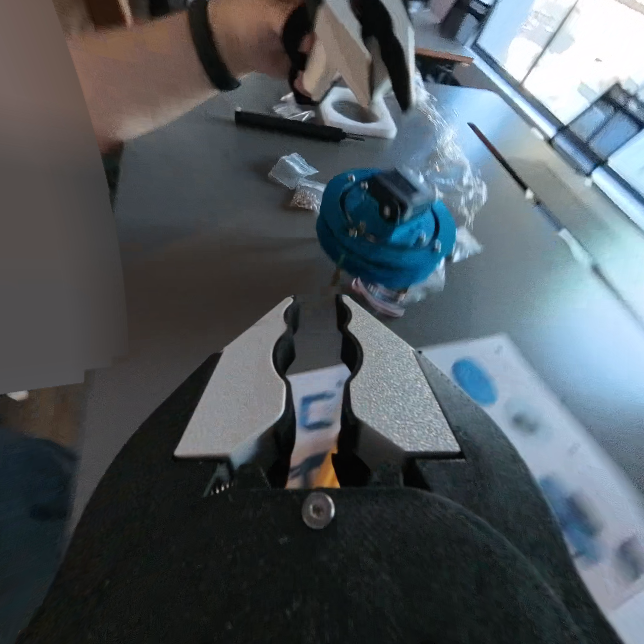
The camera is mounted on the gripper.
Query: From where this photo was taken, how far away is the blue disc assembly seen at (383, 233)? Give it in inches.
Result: 8.6 inches.
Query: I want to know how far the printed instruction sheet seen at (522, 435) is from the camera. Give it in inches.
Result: 8.9 inches.
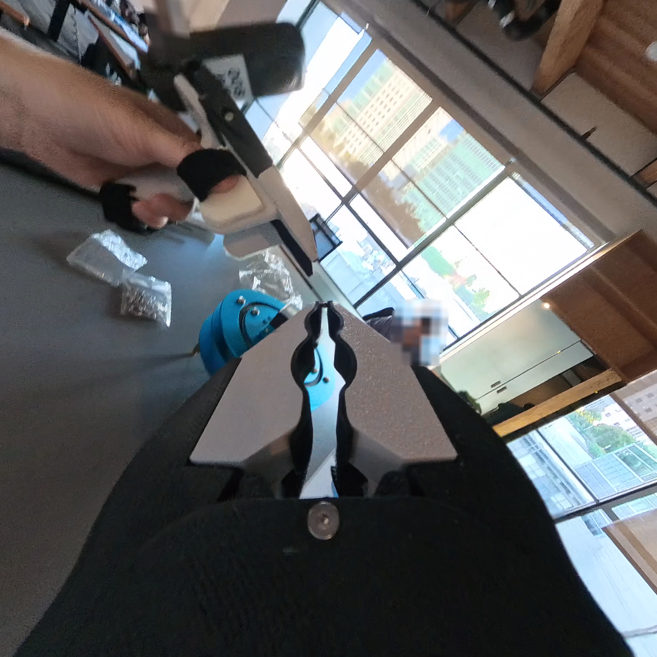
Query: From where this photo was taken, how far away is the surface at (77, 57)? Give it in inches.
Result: 113.9 inches.
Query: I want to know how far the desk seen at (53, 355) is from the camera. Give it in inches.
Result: 6.8 inches.
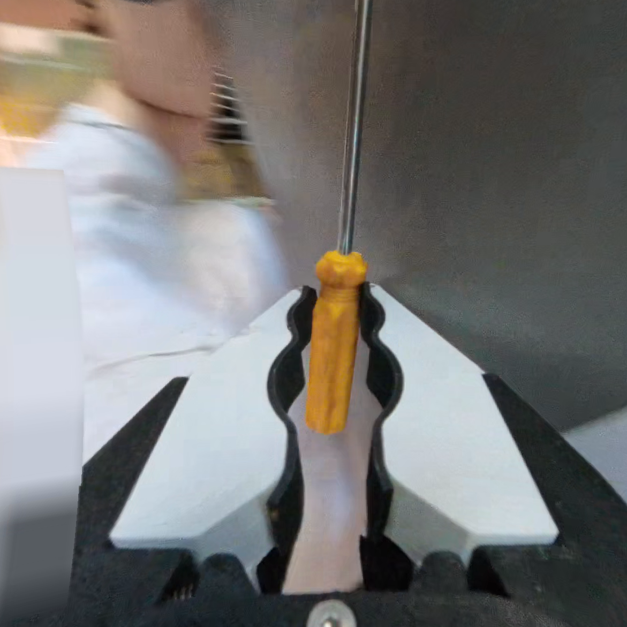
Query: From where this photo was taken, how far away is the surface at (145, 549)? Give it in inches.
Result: 2.5 inches.
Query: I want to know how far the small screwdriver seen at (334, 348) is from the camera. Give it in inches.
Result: 5.6 inches.
